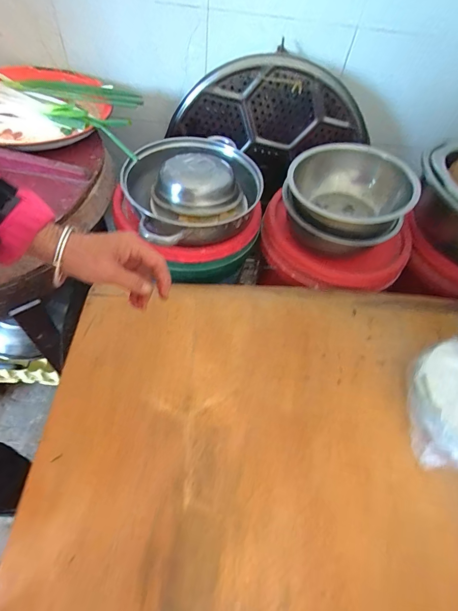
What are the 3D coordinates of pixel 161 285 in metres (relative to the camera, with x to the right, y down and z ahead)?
(-0.083, -0.025, 0.413)

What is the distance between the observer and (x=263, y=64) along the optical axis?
2.419 ft

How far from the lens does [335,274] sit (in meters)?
0.617

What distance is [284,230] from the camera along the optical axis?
63.9cm

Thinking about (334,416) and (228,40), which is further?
(228,40)

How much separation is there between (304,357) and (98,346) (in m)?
0.331

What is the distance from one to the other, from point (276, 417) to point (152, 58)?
91.2cm

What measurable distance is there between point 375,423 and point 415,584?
0.585 ft

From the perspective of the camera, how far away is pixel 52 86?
30.06 inches

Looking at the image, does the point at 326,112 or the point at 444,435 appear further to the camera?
the point at 326,112

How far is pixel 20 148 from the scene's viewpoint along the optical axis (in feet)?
1.969

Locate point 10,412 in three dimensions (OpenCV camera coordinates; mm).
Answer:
(-729, 355, 1108)

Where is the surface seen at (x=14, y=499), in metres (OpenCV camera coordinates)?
(-0.458, 0.414, 0.709)

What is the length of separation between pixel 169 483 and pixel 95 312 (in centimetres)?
29.9

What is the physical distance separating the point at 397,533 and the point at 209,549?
0.231 metres

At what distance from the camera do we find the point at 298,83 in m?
0.749

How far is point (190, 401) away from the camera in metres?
0.485

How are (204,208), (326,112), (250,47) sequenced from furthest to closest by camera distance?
1. (326,112)
2. (250,47)
3. (204,208)

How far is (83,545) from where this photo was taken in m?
0.385

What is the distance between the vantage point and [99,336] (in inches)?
21.35

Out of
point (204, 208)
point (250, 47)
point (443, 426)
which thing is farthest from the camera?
point (250, 47)

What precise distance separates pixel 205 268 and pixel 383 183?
37.0 centimetres

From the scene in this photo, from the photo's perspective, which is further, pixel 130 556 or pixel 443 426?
pixel 443 426
